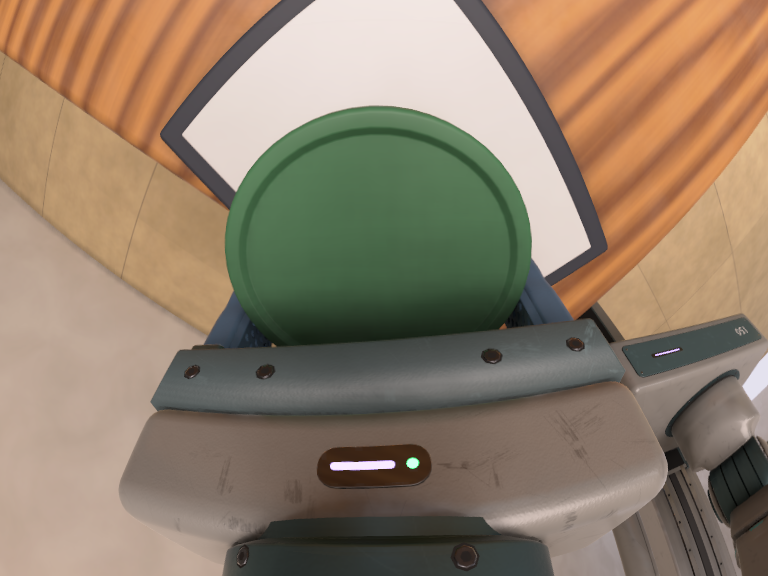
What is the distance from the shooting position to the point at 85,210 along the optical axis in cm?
109.0

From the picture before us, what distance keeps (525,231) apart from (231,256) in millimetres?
87

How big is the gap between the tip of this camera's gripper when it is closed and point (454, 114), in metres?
0.132

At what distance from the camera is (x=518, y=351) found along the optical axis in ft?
0.231

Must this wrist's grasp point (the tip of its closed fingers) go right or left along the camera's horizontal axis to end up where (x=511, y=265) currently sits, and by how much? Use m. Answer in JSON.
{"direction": "right", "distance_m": 0.039}

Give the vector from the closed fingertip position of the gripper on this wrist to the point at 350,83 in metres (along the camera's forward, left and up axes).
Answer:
(0.045, 0.023, 0.125)

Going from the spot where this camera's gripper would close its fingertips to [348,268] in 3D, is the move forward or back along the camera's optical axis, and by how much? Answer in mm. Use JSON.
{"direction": "back", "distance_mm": 62}

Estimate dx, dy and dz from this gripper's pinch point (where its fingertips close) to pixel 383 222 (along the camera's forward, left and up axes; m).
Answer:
(-0.070, 0.000, 0.001)

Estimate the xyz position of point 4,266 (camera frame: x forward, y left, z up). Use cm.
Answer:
(81.0, 162.7, 9.2)

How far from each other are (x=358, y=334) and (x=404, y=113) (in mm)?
71

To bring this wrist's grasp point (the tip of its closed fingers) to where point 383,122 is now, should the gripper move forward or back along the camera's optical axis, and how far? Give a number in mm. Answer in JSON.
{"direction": "back", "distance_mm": 87}

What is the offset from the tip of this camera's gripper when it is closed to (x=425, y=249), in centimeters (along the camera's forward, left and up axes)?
(-6.6, -1.2, -0.6)

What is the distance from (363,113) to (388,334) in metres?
0.070

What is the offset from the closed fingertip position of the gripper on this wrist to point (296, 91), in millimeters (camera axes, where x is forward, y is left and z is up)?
(46, 62, 122)

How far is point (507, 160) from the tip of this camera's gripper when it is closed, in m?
0.146

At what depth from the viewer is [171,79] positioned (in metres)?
0.205

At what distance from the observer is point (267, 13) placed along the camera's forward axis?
17.7 centimetres

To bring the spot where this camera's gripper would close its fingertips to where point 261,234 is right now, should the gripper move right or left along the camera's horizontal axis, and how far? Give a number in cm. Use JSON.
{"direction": "left", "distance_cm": 3.5}

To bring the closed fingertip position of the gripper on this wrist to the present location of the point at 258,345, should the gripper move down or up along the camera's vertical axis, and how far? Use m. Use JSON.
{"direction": "down", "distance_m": 0.037}

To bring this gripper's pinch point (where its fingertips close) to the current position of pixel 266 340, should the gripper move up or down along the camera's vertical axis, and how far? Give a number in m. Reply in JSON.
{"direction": "down", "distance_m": 0.037}
